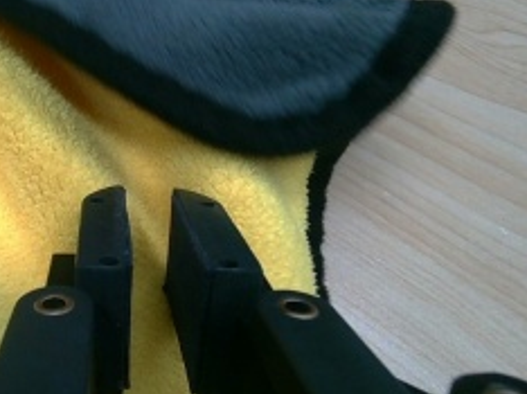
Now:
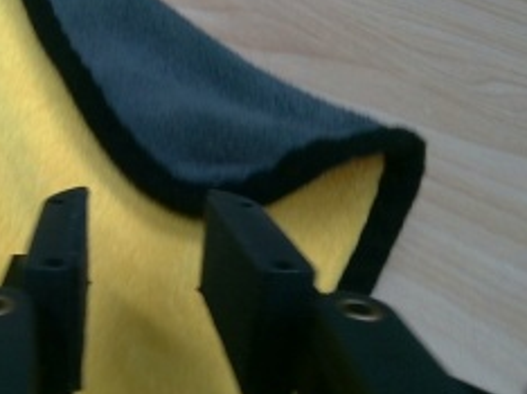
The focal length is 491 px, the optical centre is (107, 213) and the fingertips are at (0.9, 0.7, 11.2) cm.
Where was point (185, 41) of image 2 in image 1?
out of view
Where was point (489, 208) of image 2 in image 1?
[487, 166]
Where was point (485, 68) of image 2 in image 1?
[493, 17]
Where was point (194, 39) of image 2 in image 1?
out of view
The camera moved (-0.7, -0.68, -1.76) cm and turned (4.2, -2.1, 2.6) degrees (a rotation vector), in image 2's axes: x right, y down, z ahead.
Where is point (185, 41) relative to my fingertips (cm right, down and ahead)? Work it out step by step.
In image 1: out of view, so can't triangulate
Depth by eye ≈ 17.8 cm
Right of the camera = (x - centre x) × depth / focal length = (185 - 107) × 17.8 / 491 = 2.8 cm
Down from the camera = (y - centre y) × depth / focal length = (41 - 213) × 17.8 / 491 = -6.2 cm
Offset = (right, down, depth) - fingertips = (2.8, -6.2, 17.8) - (0.9, 0.7, 11.2) = (1.9, -6.9, 6.6) cm
Would closing now pinch that exact spot? no
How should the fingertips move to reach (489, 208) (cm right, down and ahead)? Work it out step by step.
In image 1: (487, 166)
Lens distortion: small
With the camera's turn undone = (487, 166) rotated by (-4.2, 2.1, -2.6) degrees = (513, 183)
Disparity in y = 183 - 208 = -25 px
Pixels from centre = 183 - 213 = -30 px
Depth = (focal length × move down - pixels from centre × move ahead) / disparity = (491 × (-0.68) - (-30) × (-1.76)) / (-25) = (-333.88 - 52.8) / (-25) = -386.68 / (-25) = 15.5 cm
Right of the camera = (x - centre x) × depth / focal length = (489 - 107) × 15.5 / 491 = 12.1 cm
Down from the camera = (y - centre y) × depth / focal length = (208 - 213) × 15.5 / 491 = -0.2 cm
Offset = (right, down, depth) - fingertips = (12.1, -0.2, 15.5) - (0.9, 0.7, 11.2) = (11.2, -0.9, 4.3) cm
Would closing now pinch that exact spot? no
